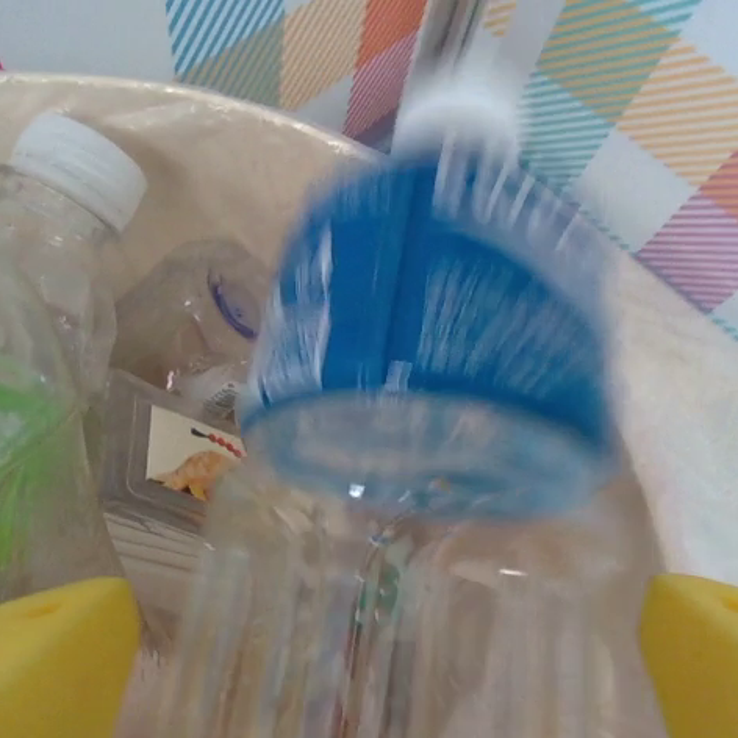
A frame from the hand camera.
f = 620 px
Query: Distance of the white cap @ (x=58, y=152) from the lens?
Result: Around 16.2 centimetres
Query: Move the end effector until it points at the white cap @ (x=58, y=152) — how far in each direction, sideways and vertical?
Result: 8.7 centimetres left, 5.5 centimetres up
